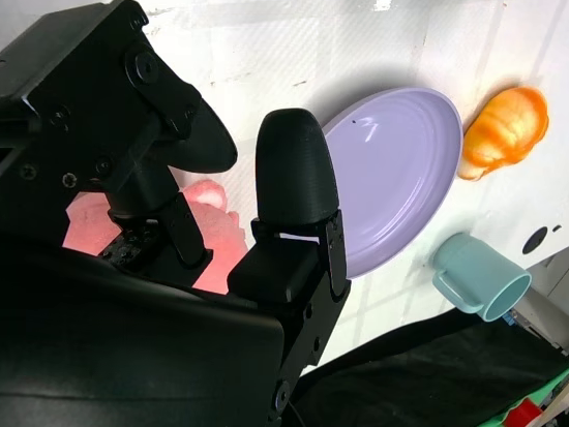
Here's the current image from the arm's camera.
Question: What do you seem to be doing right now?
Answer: Probably tabletop pick-and-place

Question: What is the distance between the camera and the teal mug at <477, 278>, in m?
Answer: 0.475 m

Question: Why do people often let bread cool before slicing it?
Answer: So the inside sets and doesn't turn gummy

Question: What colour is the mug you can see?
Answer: The mug is a pale teal, a soft blue-green.

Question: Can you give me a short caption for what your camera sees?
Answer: A black robot gripper hovers over a white tabletop holding tableware, a bread-like item and something soft and pink.

